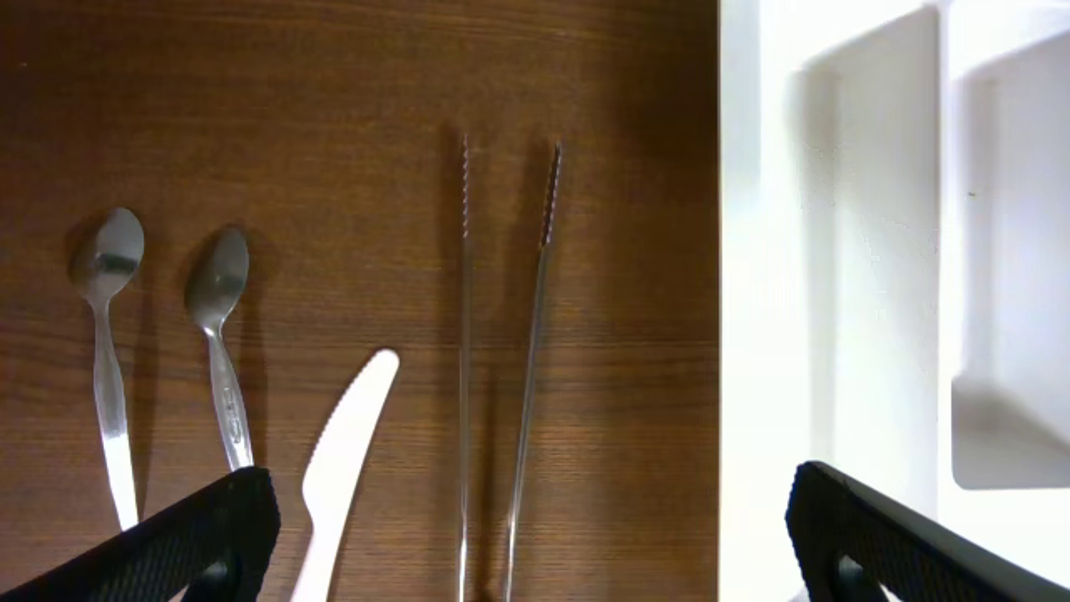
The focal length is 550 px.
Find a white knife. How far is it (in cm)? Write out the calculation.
Position in the image: (336, 462)
Endpoints: (310, 465), (356, 479)
Span in the image = sqrt((356 - 310)^2 + (479 - 465)^2) = 48 px
Physical span: about 2.1 cm
Depth = focal length * physical span / span in the image = 550 * 2.1 / 48 = 24.1 cm
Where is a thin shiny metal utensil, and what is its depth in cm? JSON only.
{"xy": [106, 261], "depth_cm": 22.9}
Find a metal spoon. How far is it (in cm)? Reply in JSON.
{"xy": [213, 290], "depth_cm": 23.3}
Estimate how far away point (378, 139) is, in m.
0.242
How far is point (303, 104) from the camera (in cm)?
23.9
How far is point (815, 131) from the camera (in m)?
0.257
